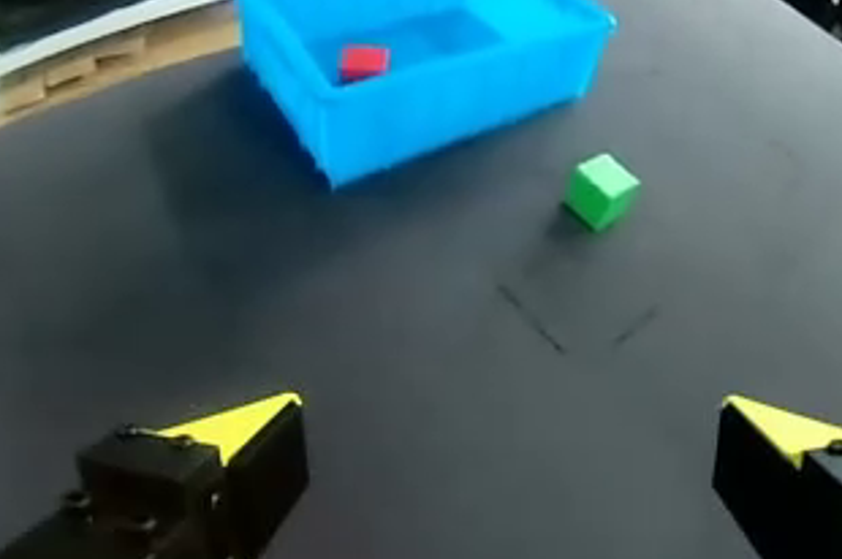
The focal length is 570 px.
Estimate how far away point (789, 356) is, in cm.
30.2
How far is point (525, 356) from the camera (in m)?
0.27
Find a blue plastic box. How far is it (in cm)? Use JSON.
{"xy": [517, 69], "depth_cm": 36.2}
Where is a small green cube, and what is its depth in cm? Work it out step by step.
Location: (601, 191)
Opposite edges: (576, 215), (624, 167)
Size in pixels = √((624 - 576)² + (215 - 167)²) = 68 px
Real size ≈ 4.1 cm
Depth = focal length × real size / size in pixels = 570 × 4.1 / 68 = 34.4 cm
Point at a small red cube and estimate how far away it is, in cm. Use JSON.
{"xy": [365, 61], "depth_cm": 36.1}
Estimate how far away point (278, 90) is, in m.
0.34
